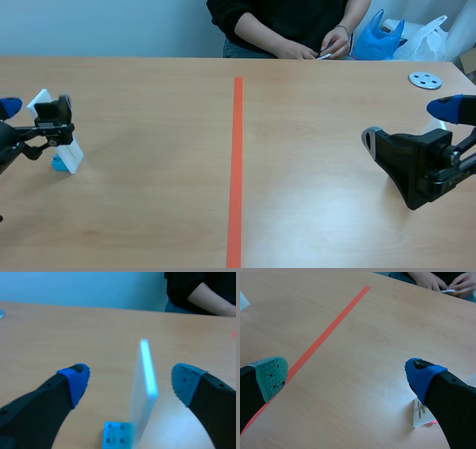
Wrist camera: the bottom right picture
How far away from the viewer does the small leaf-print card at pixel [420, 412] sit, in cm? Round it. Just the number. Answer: 26
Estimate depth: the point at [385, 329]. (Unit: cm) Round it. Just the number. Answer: 41
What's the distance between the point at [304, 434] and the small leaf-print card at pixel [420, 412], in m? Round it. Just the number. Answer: 0.22
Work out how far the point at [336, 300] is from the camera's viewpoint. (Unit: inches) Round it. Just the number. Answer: 19
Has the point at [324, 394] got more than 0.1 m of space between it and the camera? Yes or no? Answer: yes
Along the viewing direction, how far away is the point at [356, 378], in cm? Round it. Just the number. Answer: 33
